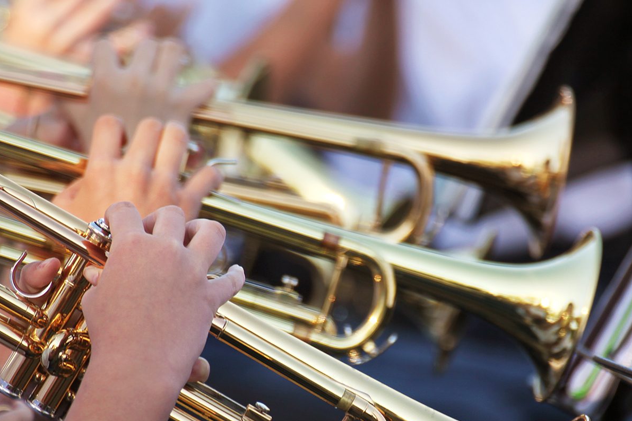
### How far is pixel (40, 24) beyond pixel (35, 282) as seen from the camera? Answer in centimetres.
43.4 cm.

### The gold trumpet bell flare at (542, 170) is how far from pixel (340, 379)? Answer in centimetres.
36.1 cm.

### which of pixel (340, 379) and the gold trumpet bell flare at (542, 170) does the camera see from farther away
The gold trumpet bell flare at (542, 170).

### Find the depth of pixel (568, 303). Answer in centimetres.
93.5 cm.

